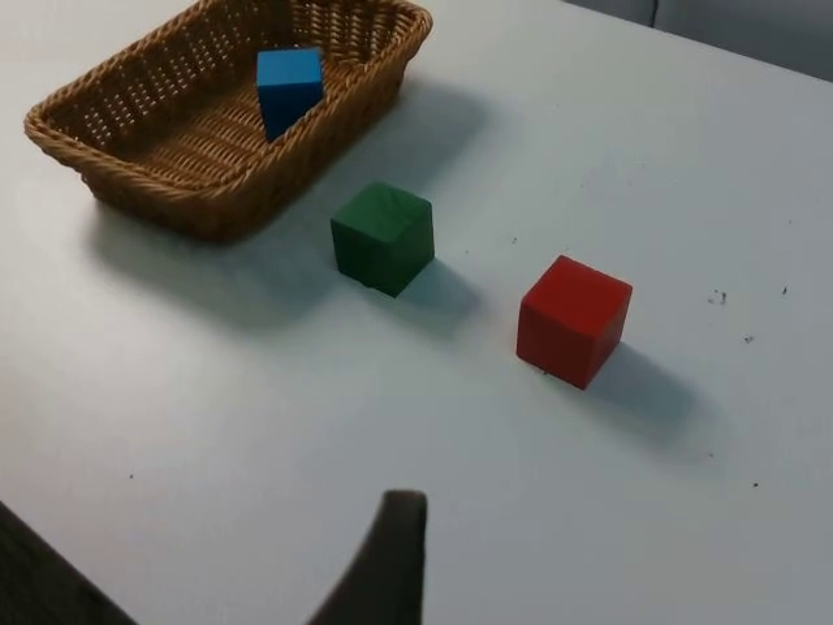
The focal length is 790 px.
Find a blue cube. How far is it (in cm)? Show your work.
Position in the image: (290, 77)
Opposite edges: (257, 96), (323, 91)
Span in pixels = sqrt((323 - 257)**2 + (96 - 91)**2) = 66 px
Physical span ~ 5.1 cm
Distance = focal length * physical span / span in pixels = 790 * 5.1 / 66 = 61.0 cm
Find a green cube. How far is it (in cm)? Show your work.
Position in the image: (383, 228)
Opposite edges: (363, 283), (403, 191)
Span in pixels = sqrt((403 - 363)**2 + (283 - 191)**2) = 100 px
Physical span ~ 6.8 cm
Distance = focal length * physical span / span in pixels = 790 * 6.8 / 100 = 53.7 cm
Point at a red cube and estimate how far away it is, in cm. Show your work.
Position in the image: (574, 311)
Opposite edges: (546, 372), (595, 269)
Span in pixels = sqrt((595 - 546)**2 + (372 - 269)**2) = 114 px
Physical span ~ 6.9 cm
Distance = focal length * physical span / span in pixels = 790 * 6.9 / 114 = 47.8 cm
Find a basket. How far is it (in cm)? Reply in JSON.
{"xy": [160, 126], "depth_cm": 66.7}
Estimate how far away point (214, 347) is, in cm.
52.0
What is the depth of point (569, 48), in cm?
75.1
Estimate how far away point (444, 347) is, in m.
0.514
